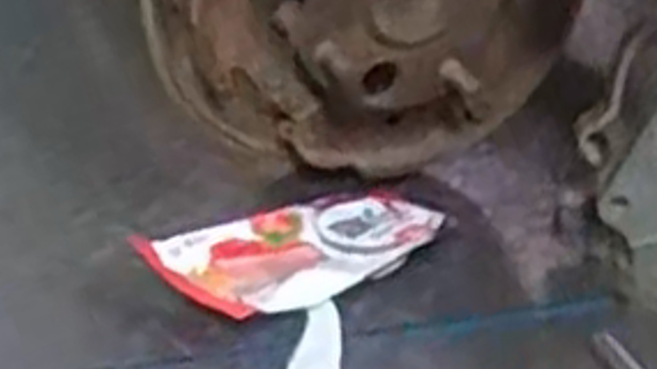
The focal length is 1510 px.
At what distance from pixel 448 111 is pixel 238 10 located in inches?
5.90

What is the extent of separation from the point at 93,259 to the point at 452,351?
8.08 inches

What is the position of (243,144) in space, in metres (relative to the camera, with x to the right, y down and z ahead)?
(-0.051, -0.024, 0.904)

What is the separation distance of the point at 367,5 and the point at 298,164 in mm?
130

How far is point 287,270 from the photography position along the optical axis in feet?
2.558

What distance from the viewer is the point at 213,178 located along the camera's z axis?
92.1 cm

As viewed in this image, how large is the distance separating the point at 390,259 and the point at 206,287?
0.115 metres

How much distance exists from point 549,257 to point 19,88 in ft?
2.706

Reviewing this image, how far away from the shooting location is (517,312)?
81.7 centimetres

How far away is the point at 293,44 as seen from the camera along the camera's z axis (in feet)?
2.798

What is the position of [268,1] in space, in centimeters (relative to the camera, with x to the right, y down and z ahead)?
(-3.4, -10.3, 84.7)

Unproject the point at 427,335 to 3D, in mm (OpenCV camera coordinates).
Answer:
(52, 79, 786)

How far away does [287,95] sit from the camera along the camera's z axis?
879mm

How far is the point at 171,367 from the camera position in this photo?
723 millimetres

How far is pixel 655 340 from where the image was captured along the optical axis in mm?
801

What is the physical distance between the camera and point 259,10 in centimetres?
85.0

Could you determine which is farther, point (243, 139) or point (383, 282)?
point (243, 139)

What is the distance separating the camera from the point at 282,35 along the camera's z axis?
0.859 metres

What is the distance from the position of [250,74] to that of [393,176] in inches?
4.61

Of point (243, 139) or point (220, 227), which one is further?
point (243, 139)
